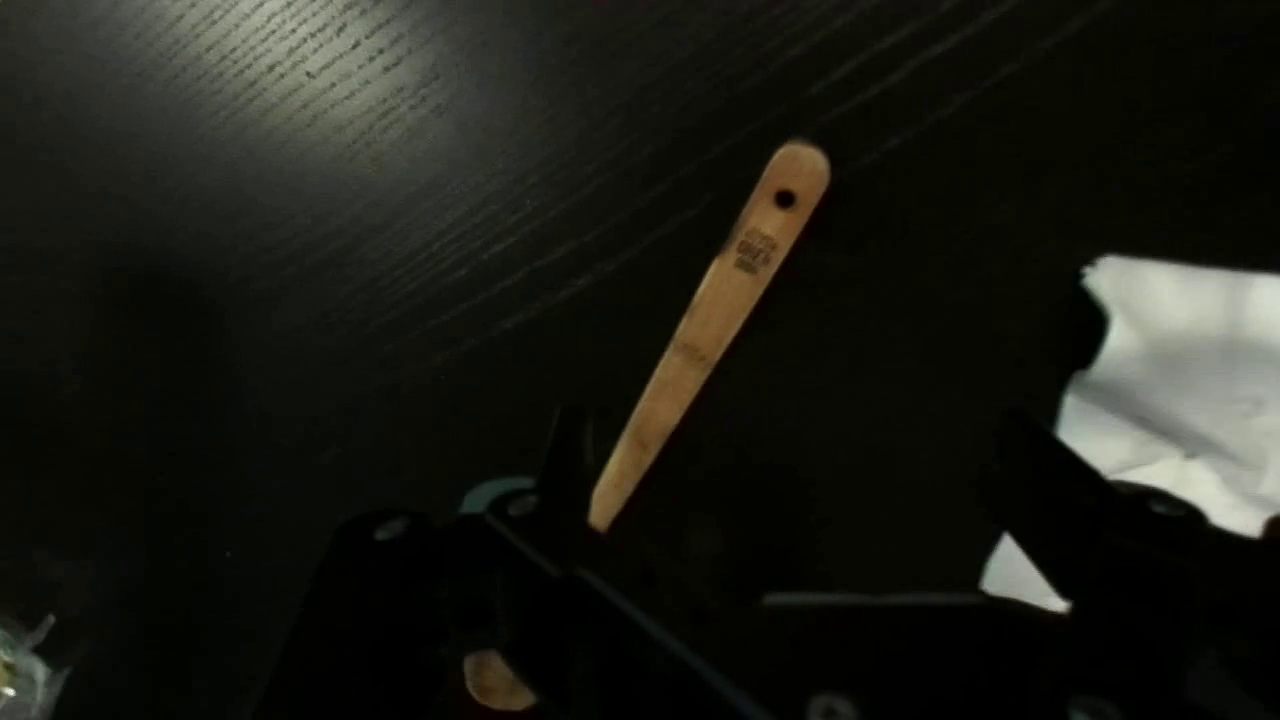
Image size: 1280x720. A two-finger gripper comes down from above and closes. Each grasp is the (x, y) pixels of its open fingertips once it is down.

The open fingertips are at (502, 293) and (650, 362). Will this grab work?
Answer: No

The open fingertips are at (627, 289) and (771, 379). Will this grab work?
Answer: Yes

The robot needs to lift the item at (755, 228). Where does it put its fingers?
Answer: [[648, 320], [741, 370]]

